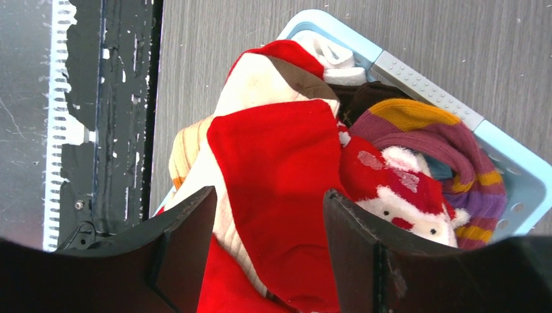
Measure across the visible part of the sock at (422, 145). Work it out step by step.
True size ≈ 11.8 cm
Endpoints: (381, 102), (497, 222)
Size in pixels = sqrt((497 - 381)^2 + (222 - 102)^2) = 167 px
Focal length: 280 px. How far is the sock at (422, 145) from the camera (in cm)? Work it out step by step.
Depth = focal length * true size / size in pixels = 280 * 11.8 / 167 = 19.8 cm
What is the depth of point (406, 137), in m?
0.19
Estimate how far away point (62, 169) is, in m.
0.33
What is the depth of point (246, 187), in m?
0.17
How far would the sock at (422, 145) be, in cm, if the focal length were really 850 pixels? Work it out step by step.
Depth = focal length * true size / size in pixels = 850 * 11.8 / 167 = 60.1 cm
